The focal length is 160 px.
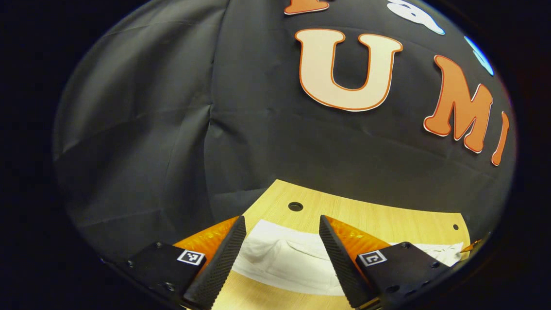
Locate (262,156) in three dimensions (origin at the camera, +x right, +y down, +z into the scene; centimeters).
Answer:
(-5.2, 0.8, 63.7)

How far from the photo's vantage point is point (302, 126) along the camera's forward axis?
1.774 feet

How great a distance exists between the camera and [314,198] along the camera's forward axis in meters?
0.610

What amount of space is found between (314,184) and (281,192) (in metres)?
0.146

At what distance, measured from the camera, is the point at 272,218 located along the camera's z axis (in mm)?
481

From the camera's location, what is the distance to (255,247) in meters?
0.342

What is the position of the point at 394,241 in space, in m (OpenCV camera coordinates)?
(0.426, 0.362, 0.351)

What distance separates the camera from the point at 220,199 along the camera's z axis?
64.9 centimetres

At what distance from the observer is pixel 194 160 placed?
0.538m

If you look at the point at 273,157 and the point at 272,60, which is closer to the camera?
the point at 272,60

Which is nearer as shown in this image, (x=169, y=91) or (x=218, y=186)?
(x=169, y=91)

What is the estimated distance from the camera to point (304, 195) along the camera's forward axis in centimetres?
62.8

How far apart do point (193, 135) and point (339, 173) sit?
1.877 ft

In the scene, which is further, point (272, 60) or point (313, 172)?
point (313, 172)

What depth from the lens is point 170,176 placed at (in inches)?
18.81

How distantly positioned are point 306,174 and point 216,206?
0.444 meters

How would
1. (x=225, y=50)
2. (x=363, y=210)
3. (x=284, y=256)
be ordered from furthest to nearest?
(x=363, y=210)
(x=225, y=50)
(x=284, y=256)

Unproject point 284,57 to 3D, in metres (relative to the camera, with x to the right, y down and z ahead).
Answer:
(0.026, -0.380, 0.436)

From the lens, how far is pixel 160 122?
0.409 meters

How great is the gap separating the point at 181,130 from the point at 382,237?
0.838m

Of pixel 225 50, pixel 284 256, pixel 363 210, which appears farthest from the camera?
pixel 363 210

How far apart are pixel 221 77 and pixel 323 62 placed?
0.351 meters

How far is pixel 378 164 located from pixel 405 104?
0.863ft
